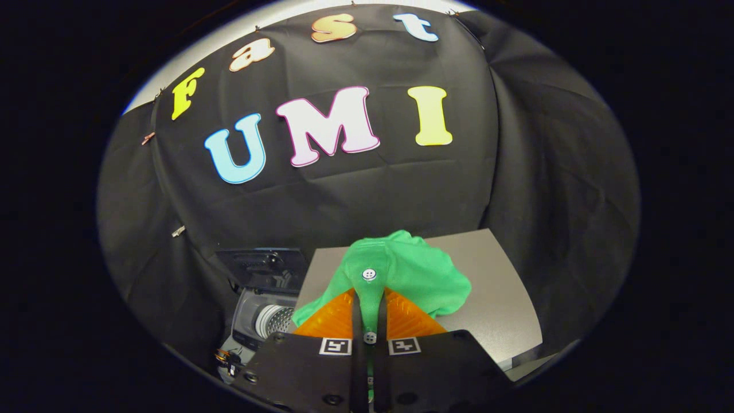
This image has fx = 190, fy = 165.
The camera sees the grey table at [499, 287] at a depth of 23.9 centimeters.
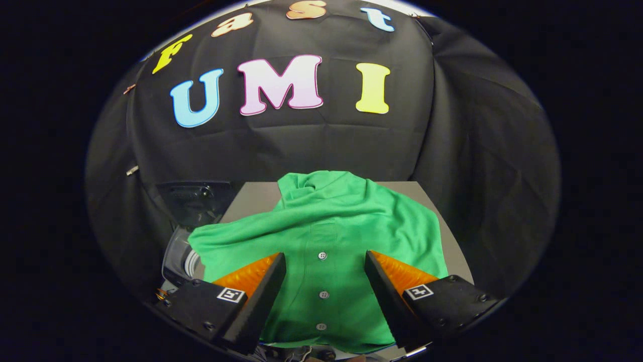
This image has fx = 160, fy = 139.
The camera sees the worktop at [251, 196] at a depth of 31.2 centimeters.
